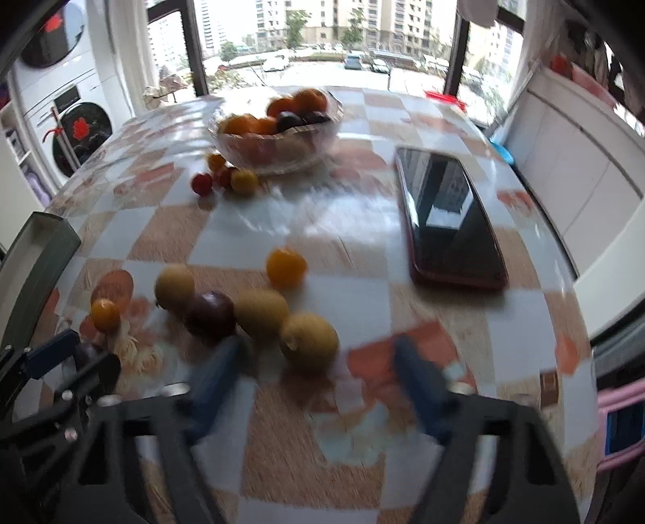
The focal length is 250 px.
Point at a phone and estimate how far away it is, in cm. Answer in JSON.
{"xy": [453, 246], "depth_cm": 14.7}
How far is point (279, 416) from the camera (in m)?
0.103
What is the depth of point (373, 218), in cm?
17.3
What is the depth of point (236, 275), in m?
0.148
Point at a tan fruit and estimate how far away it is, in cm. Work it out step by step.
Position in the image: (261, 310)
Endpoints: (235, 315), (288, 315)
Apparent size = 288 - 235 = 53 px
Real size ≈ 2.6 cm
Distance from the camera = focal length * real size / apparent size = 250 * 2.6 / 53 = 12.3 cm
